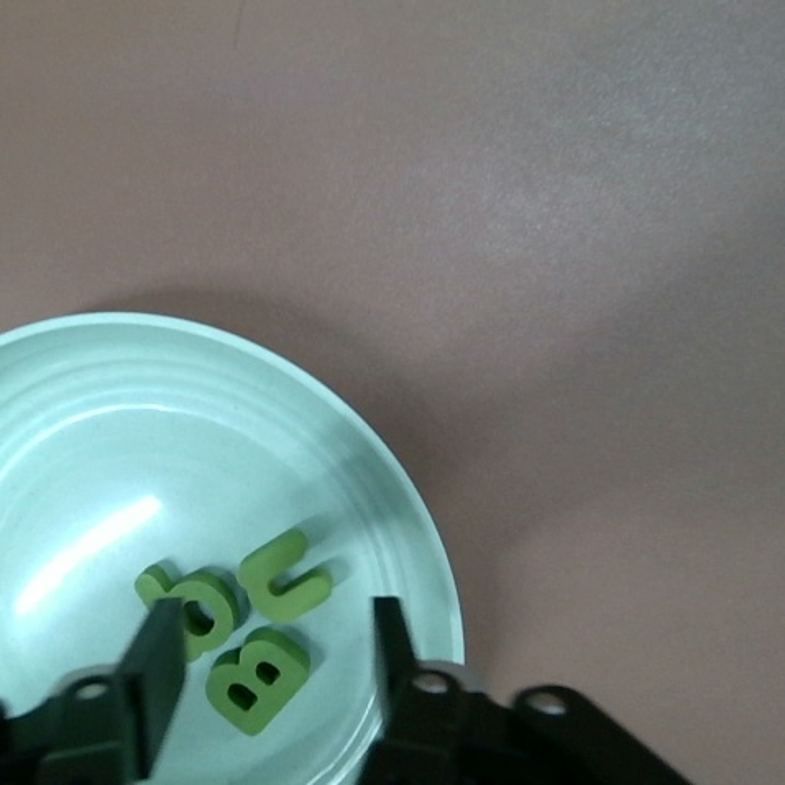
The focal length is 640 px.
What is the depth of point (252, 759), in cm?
20.9
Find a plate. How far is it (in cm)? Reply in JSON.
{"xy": [82, 452], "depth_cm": 20.7}
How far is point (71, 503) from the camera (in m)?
0.210
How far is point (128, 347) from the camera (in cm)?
18.9
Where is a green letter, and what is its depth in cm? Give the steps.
Pixel: (258, 677)
Edge pixels: (222, 715), (290, 639)
Apparent span = √((290 − 222)² + (715 − 639)²) = 102 px
Real span ≈ 3.3 cm
Distance from the camera = focal length × real span ÷ apparent span = 640 × 3.3 ÷ 102 = 20.7 cm
